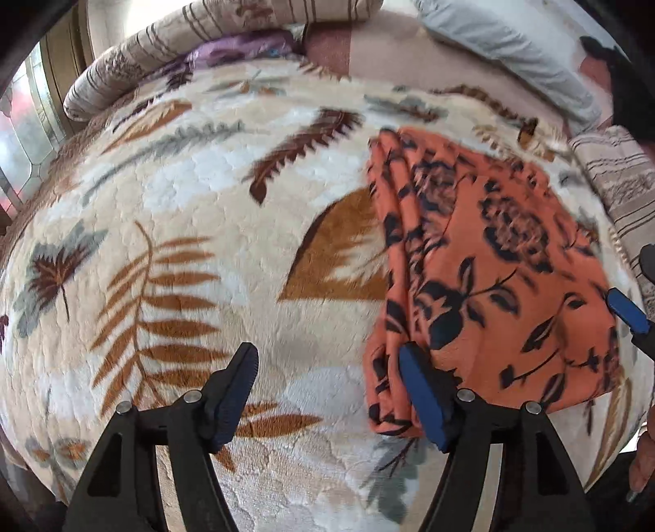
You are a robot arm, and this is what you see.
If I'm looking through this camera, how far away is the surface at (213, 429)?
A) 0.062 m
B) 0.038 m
A
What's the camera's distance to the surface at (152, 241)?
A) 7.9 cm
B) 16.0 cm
B
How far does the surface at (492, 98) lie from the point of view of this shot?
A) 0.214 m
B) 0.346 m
B
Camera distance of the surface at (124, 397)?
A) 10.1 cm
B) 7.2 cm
A
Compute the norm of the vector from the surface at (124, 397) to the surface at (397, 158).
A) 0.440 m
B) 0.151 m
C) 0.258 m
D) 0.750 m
C
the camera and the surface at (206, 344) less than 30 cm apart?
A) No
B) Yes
B
